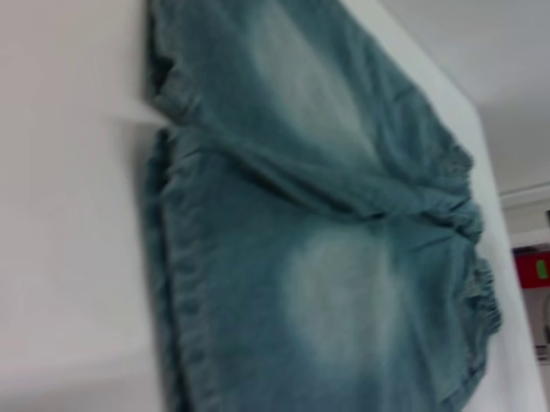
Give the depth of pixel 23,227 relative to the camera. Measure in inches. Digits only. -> 6.9
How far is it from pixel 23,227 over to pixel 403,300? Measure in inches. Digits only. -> 11.7
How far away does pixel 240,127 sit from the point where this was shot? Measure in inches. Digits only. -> 11.3
